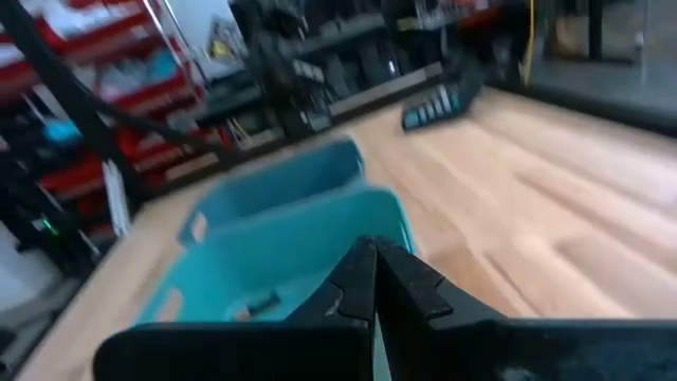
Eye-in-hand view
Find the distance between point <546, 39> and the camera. Approx. 329.5 cm
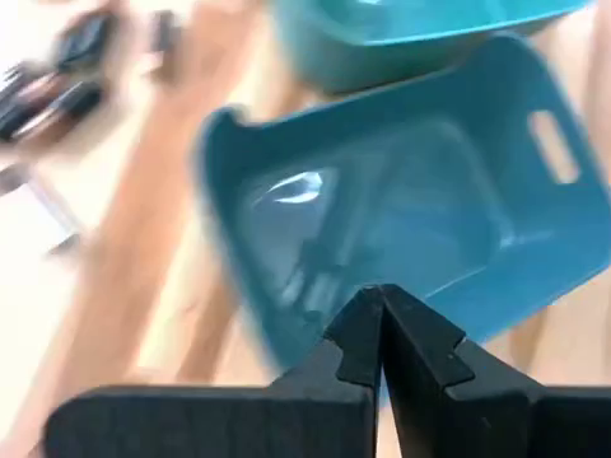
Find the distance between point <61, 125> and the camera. Approx. 24.9 cm
